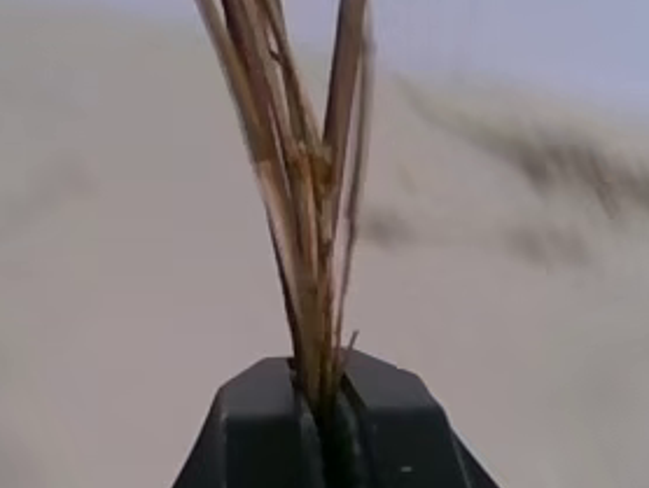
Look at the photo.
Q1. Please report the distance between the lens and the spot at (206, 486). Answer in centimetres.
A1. Around 7.0 cm.

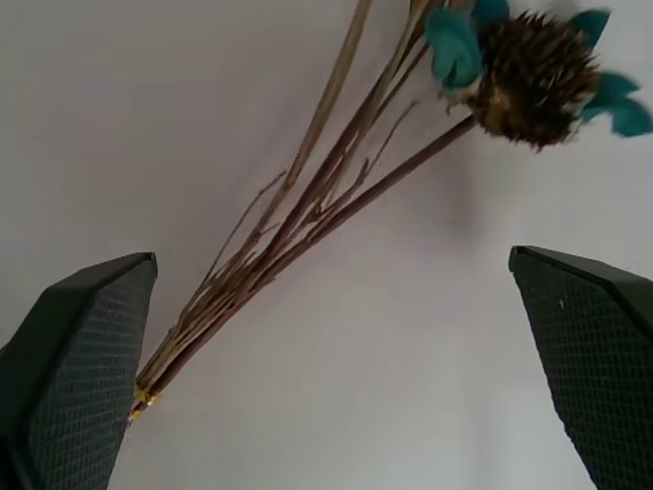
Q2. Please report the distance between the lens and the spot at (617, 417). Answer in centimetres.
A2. Around 7.6 cm.

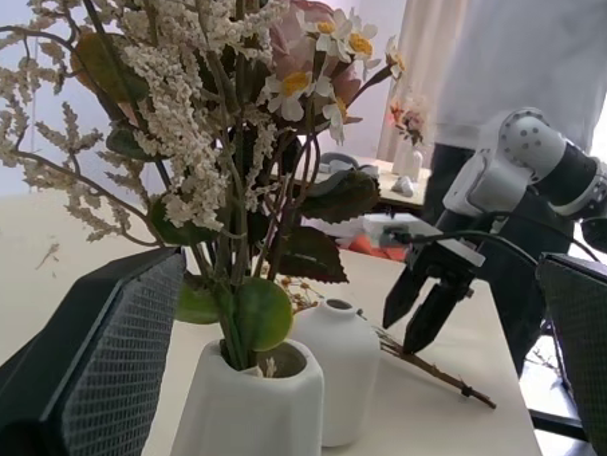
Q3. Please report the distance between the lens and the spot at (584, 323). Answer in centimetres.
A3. Around 8.3 cm.

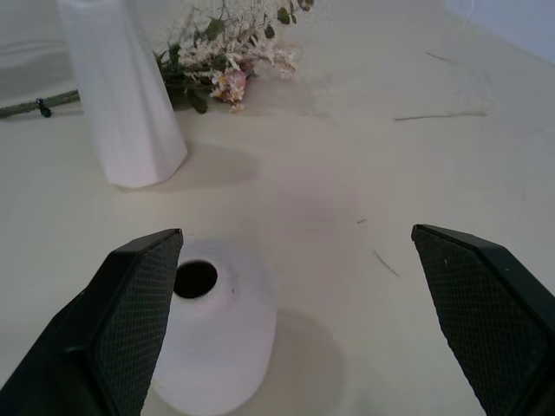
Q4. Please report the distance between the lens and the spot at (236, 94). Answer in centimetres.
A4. Around 35.5 cm.

